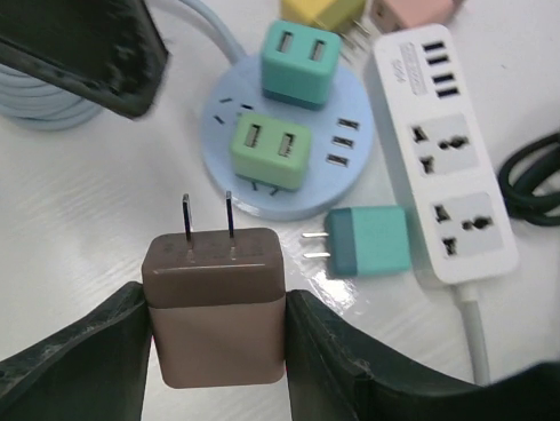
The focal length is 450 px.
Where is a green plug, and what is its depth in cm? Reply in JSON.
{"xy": [270, 148], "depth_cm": 22.7}
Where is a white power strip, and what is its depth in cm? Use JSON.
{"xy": [438, 161], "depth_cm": 26.0}
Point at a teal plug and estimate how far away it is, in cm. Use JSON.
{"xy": [301, 54], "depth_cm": 23.3}
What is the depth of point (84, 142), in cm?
32.1
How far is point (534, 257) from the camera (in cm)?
27.4
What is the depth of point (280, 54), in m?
0.234
